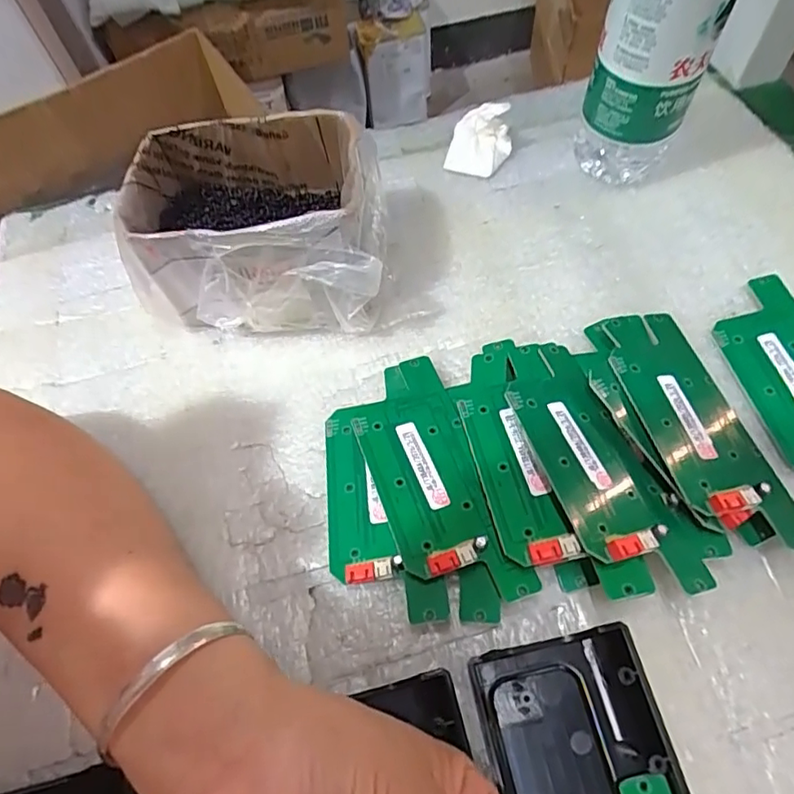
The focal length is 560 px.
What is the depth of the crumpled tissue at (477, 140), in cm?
38.9
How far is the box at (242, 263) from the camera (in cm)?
32.9
